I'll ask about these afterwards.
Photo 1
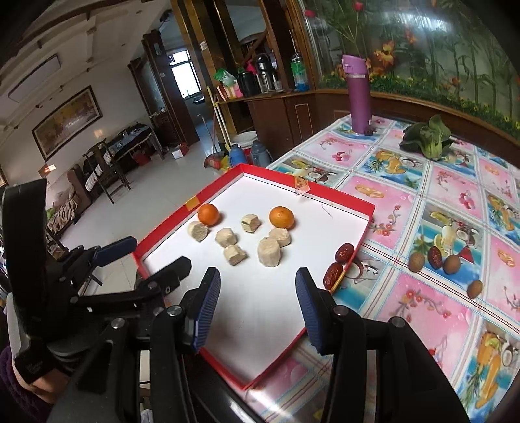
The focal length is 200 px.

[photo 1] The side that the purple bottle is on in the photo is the right.
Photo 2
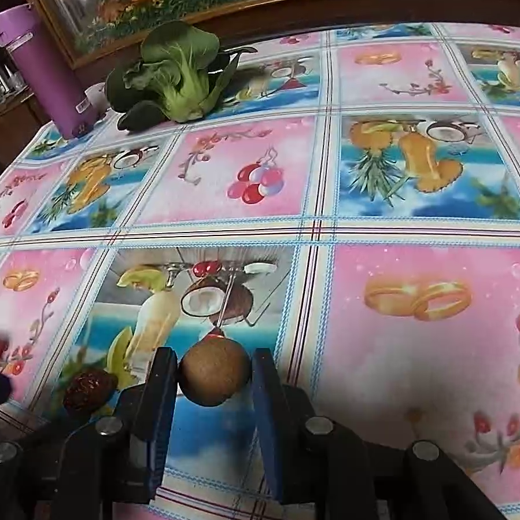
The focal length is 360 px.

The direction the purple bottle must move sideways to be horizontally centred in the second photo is right.
